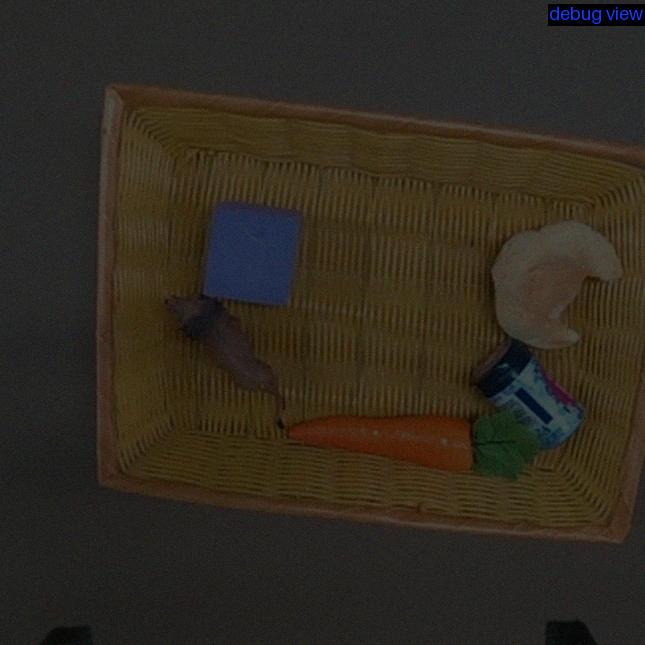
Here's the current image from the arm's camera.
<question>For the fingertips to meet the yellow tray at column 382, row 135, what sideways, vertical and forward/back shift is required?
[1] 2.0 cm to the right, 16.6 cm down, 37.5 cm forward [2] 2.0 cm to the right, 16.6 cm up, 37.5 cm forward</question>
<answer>[2]</answer>
